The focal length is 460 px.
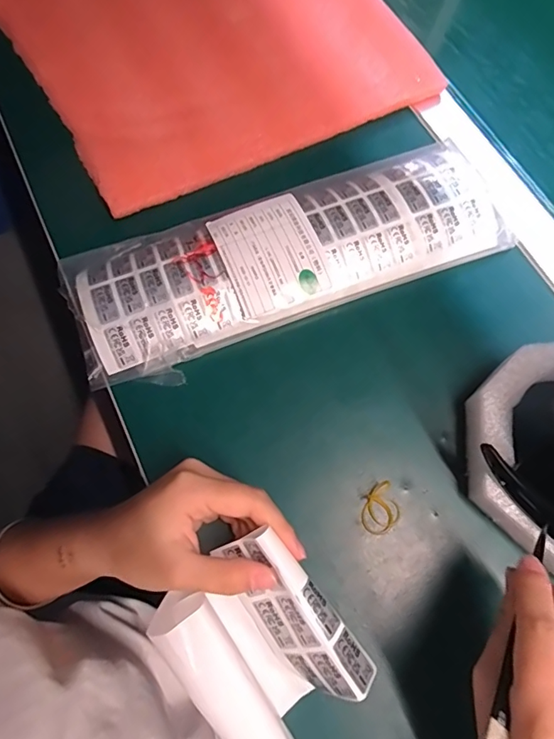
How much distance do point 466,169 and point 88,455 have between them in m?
0.481

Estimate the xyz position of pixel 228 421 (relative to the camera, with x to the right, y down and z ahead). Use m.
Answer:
(-0.036, 0.039, 0.347)

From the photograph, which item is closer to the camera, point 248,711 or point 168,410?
point 248,711

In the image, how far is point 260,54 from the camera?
460 mm

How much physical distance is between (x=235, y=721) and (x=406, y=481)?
177 millimetres

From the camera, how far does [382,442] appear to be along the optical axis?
1.118 feet

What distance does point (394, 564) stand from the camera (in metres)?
0.309

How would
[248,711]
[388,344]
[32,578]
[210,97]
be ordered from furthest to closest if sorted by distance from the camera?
[210,97]
[388,344]
[32,578]
[248,711]

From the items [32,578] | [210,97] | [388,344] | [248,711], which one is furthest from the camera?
[210,97]

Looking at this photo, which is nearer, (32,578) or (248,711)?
(248,711)

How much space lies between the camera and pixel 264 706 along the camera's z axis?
0.236 m

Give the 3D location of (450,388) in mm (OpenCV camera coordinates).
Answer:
(129, 14, 346)

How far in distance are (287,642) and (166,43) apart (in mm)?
536

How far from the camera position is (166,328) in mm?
346

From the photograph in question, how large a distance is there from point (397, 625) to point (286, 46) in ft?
1.724

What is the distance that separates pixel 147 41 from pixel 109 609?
0.536 meters

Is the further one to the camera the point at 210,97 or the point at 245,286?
the point at 210,97

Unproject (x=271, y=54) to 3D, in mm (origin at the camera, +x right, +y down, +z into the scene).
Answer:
(-6, -315, 464)

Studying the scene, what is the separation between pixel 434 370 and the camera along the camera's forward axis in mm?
352

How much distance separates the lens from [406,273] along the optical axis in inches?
14.59

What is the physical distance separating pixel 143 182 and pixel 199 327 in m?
0.143

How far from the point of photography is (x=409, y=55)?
443 millimetres

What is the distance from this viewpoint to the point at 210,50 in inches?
18.37
